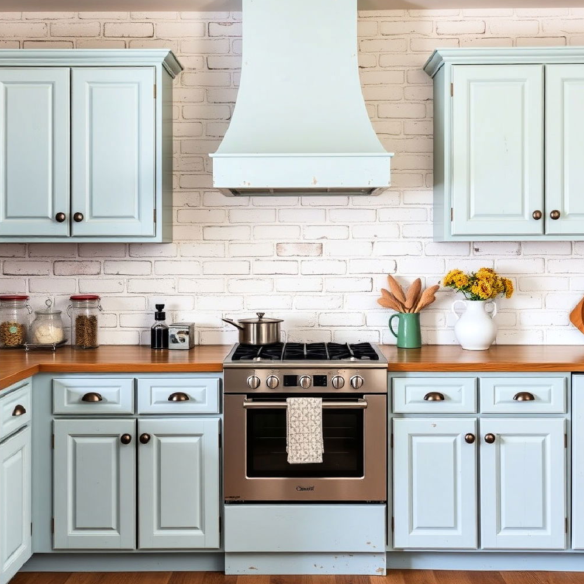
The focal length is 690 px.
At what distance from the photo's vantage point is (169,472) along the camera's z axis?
294cm

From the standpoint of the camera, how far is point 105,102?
10.5 feet

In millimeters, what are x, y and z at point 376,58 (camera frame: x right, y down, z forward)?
(428, -1188, 3515)

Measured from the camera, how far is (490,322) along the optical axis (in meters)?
3.30

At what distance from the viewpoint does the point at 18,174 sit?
10.5 feet

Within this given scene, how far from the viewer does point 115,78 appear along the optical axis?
126 inches

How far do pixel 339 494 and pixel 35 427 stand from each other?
131 centimetres

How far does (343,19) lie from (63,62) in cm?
130

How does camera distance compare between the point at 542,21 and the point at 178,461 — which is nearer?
the point at 178,461

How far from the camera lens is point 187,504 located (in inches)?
116

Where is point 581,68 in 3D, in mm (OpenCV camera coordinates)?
(1331, -1025, 3165)

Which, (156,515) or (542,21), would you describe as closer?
(156,515)

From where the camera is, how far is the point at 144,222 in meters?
3.24

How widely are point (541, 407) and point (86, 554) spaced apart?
206 centimetres

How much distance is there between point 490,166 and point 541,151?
238 mm

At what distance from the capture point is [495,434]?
2.93 m

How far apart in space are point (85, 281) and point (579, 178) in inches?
96.9

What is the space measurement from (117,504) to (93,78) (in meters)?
1.91

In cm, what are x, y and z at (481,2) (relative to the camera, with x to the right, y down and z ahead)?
(94, -143, 340)

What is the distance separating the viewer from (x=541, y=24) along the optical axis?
3494 millimetres

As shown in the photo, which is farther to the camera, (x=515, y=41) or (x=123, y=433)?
(x=515, y=41)
